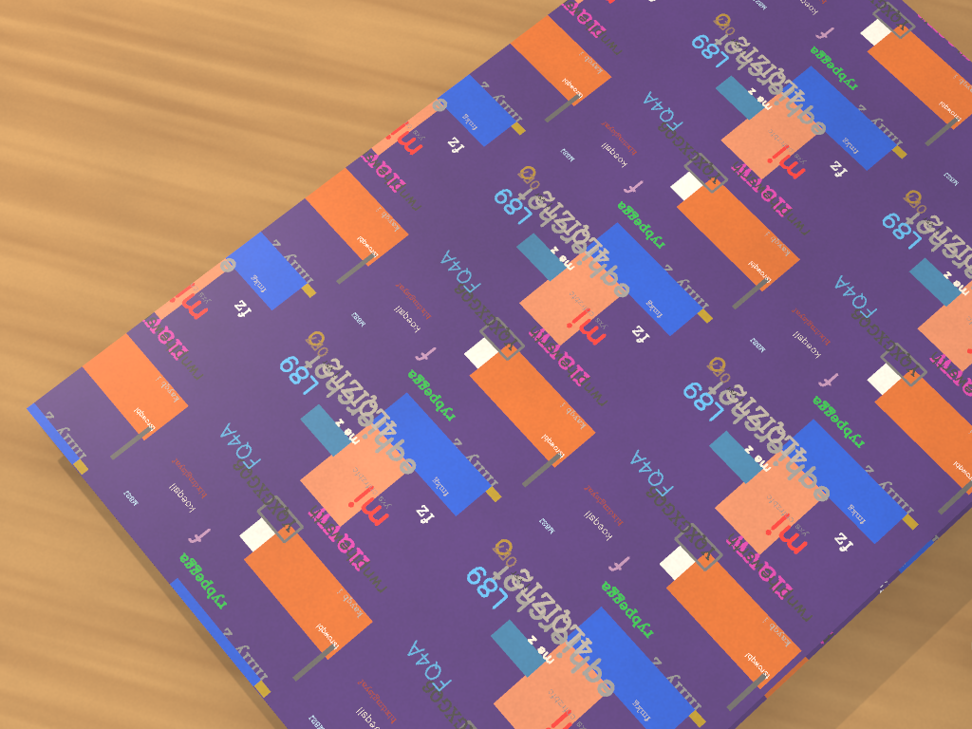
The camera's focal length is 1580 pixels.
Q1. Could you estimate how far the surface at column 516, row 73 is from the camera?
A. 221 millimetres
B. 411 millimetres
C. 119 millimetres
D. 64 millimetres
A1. B. 411 millimetres

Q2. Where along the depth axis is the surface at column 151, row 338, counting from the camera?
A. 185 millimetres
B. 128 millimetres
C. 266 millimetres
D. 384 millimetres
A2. D. 384 millimetres

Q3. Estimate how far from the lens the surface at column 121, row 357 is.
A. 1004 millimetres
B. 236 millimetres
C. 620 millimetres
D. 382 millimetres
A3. D. 382 millimetres

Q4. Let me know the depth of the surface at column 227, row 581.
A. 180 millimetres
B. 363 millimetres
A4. B. 363 millimetres

